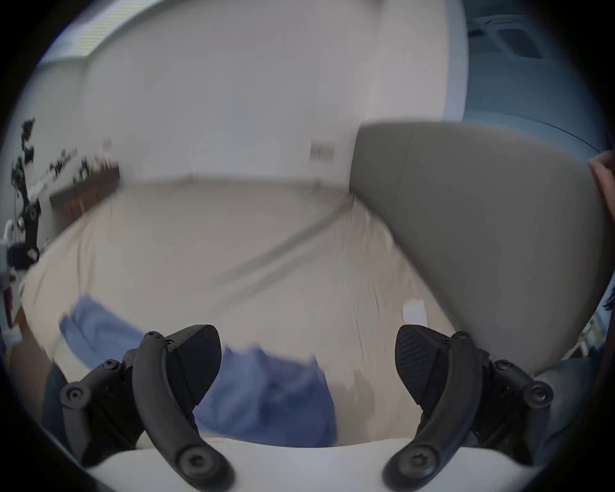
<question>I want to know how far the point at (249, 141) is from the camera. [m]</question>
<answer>Roughly 1.158 meters from the viewpoint.</answer>
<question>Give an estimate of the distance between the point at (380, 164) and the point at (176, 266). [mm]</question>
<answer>Looks like 975 millimeters.</answer>
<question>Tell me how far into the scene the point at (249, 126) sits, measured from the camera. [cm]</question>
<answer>I'd say 109.4 centimeters.</answer>
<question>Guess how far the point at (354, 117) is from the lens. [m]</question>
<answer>Depth: 1.091 meters.</answer>
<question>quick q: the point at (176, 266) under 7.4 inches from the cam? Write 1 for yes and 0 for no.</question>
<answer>0</answer>
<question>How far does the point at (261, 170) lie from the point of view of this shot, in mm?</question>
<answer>Depth: 1289 millimeters.</answer>
